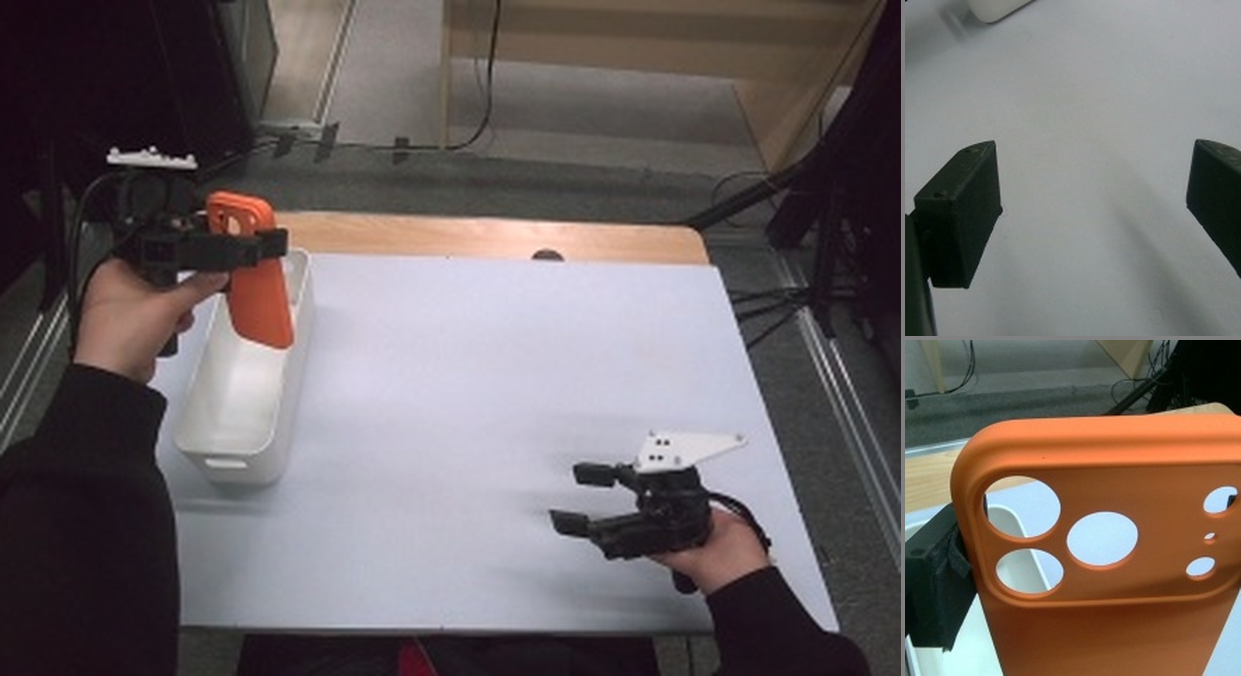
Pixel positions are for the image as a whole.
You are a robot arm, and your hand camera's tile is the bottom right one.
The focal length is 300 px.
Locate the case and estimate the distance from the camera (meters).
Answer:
(1114, 571), 0.082 meters

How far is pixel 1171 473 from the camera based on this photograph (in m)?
0.067

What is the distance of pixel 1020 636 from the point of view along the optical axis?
92 millimetres

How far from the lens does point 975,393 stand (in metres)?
1.574

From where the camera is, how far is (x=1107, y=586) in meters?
0.084

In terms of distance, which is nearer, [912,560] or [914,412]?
[912,560]

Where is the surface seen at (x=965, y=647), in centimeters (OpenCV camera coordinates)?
(-9.8, 12.8, 27.7)

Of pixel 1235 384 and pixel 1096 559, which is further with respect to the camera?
pixel 1235 384

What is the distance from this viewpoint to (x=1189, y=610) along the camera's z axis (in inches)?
3.54

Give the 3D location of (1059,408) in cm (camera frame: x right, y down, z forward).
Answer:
(-7.1, -53.7, 163.1)

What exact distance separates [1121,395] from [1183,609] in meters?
1.874

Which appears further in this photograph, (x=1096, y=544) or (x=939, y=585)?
(x=1096, y=544)

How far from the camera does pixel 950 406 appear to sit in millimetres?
1486

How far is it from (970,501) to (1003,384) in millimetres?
1771

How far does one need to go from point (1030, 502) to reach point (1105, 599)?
30.6cm

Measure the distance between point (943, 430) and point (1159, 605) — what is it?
1486 mm

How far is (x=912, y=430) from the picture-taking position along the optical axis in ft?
4.441

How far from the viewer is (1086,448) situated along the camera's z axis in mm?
64
